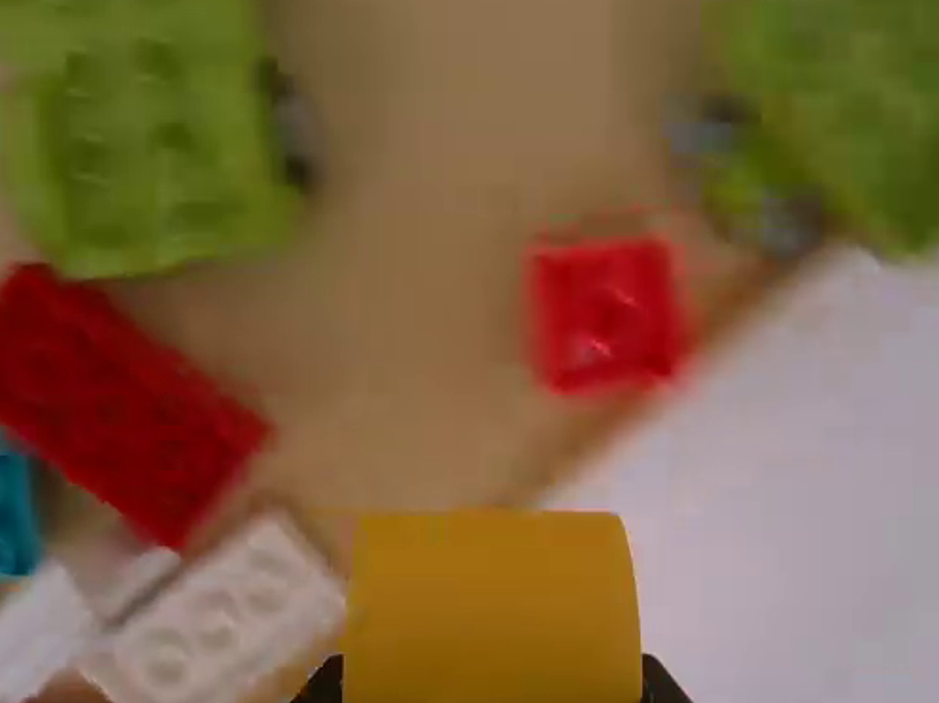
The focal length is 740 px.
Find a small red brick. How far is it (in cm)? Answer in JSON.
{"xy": [603, 314], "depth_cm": 16.4}
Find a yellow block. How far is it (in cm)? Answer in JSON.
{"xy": [494, 624], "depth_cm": 8.0}
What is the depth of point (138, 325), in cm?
17.7
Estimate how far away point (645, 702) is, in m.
0.080
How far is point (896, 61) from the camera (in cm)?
14.0
